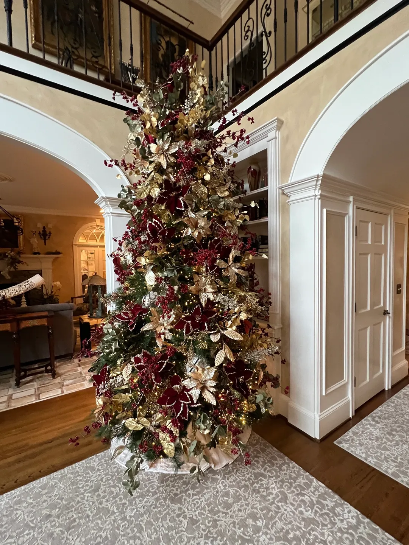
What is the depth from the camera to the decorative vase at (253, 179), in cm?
253.9
